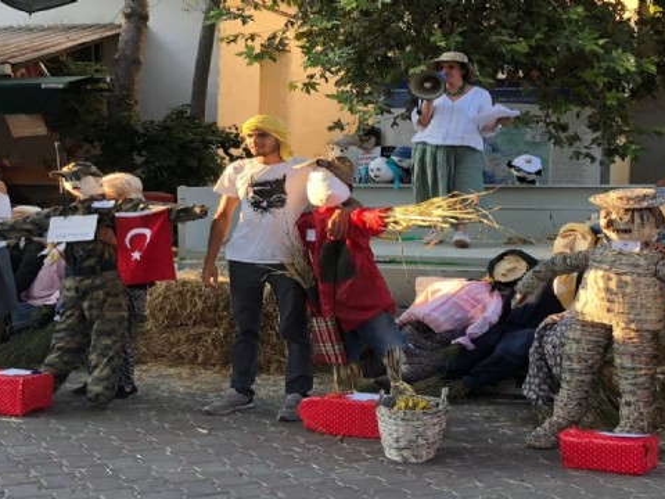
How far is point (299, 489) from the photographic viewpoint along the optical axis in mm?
5337

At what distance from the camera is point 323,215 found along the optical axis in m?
6.40

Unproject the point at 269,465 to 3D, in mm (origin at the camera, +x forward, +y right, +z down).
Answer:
(5751, -312, 1069)

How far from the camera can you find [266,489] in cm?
534

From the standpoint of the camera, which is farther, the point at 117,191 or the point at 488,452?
the point at 117,191

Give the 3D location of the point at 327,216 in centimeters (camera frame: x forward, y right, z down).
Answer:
(636, -3, -18)

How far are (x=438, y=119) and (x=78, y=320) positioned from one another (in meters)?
3.48

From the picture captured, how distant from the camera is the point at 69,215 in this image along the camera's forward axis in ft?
22.9

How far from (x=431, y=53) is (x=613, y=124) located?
2016 mm

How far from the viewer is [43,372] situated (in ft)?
22.9

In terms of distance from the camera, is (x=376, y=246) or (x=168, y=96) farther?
(x=168, y=96)

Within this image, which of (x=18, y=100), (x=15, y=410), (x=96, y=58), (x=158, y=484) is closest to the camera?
(x=158, y=484)

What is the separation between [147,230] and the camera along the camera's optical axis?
22.7 feet

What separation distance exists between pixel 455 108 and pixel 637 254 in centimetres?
358

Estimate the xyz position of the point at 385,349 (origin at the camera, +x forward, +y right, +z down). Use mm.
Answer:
(6358, 293, 552)

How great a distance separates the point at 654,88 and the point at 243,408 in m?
7.07

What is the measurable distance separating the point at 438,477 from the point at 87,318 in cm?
255

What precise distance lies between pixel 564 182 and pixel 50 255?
695 centimetres

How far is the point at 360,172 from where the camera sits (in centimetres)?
1160

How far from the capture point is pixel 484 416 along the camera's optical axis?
22.4ft

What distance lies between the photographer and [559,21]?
1026 cm

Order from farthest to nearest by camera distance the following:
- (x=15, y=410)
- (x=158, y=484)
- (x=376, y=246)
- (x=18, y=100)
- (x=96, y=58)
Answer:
(x=96, y=58) > (x=18, y=100) > (x=376, y=246) > (x=15, y=410) > (x=158, y=484)

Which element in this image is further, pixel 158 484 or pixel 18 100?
pixel 18 100
